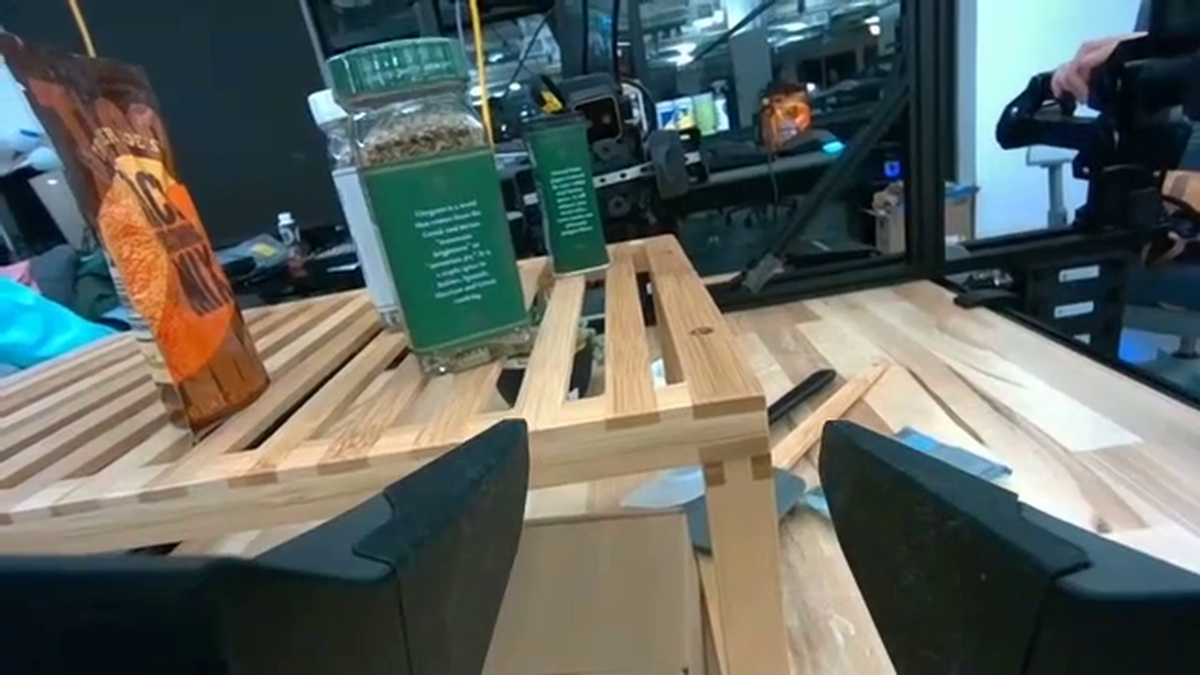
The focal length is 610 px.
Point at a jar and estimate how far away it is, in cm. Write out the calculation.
Location: (422, 150)
Edge pixels: (389, 41), (484, 361)
Size in pixels = √((484 - 389)² + (361 - 41)²) = 334 px
Real size ≈ 11.3 cm
Distance from the camera = focal length × real size / size in pixels = 610 × 11.3 / 334 = 20.6 cm
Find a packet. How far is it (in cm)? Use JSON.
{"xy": [89, 94], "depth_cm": 19.6}
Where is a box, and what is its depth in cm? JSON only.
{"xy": [602, 597], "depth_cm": 27.1}
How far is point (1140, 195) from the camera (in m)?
0.688
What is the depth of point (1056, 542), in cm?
6.1
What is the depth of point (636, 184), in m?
0.586
